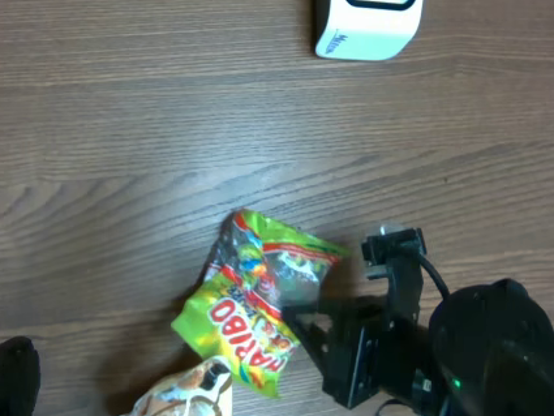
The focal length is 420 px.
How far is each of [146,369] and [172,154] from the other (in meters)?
0.202

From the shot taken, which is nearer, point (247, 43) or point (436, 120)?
point (247, 43)

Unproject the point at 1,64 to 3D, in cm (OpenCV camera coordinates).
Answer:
(-24.7, -12.9, 36.6)

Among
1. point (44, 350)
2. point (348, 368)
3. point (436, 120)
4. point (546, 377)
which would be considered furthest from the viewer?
point (436, 120)

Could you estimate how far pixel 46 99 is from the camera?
1.227 ft

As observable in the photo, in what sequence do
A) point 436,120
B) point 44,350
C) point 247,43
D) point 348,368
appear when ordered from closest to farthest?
1. point 348,368
2. point 44,350
3. point 247,43
4. point 436,120

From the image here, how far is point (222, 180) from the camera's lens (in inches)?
16.10

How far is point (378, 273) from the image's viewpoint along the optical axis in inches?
13.00

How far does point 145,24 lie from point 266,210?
0.213 m

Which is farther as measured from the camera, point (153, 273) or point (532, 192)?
point (532, 192)

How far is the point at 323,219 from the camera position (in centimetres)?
43.2

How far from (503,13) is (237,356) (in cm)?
47.9

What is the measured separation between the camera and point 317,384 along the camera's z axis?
421mm

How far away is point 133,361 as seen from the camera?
380 millimetres

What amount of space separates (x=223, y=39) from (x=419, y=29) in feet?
0.712

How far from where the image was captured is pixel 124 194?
1.268ft

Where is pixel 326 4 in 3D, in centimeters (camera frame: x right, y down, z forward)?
(4.5, -18.7, 39.1)

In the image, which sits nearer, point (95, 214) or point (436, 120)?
point (95, 214)

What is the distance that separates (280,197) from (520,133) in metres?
0.294

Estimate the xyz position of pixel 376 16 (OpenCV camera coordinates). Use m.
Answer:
(0.088, -0.171, 0.383)

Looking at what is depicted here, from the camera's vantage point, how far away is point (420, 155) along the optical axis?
0.462 m

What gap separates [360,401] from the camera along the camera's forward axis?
0.309 meters

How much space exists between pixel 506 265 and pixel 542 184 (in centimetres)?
10.6
